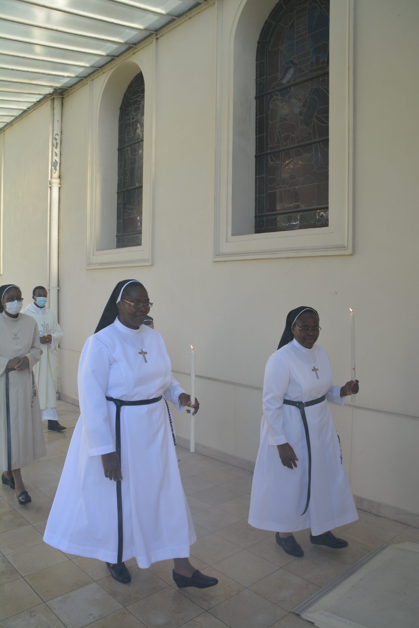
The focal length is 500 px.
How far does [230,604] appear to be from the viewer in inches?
123

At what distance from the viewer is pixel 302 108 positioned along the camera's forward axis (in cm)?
589

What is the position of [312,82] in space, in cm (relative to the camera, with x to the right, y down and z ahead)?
(119, -268, 576)

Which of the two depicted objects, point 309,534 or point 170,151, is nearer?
point 309,534

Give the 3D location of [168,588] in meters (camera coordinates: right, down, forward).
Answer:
(-0.27, 1.83, 3.32)

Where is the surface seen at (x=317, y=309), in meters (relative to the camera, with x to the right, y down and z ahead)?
(1.10, -0.04, 5.07)

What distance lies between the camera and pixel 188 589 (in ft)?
10.8

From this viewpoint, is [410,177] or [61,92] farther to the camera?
[61,92]

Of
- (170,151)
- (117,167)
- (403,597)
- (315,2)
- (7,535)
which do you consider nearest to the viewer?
(403,597)

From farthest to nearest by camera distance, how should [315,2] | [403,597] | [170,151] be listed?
[170,151] > [315,2] > [403,597]

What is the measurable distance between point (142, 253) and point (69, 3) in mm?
3418

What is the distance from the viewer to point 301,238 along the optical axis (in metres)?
5.17

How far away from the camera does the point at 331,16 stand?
4902mm

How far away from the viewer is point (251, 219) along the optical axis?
6406mm

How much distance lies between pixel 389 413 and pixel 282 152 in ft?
11.1

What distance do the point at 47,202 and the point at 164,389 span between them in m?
7.77

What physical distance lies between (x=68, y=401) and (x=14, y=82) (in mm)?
6046

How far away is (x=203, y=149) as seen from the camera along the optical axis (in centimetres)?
650

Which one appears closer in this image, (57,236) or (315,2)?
(315,2)

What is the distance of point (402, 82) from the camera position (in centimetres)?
441

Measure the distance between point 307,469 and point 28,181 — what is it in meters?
9.61

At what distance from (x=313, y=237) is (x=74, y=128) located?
20.9 ft

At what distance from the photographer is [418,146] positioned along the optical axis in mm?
4293
